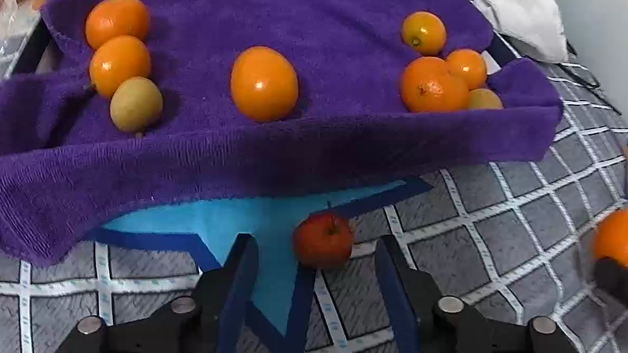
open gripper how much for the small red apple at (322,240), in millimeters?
23
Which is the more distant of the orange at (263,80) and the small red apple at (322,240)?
orange
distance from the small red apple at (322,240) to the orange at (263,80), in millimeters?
73
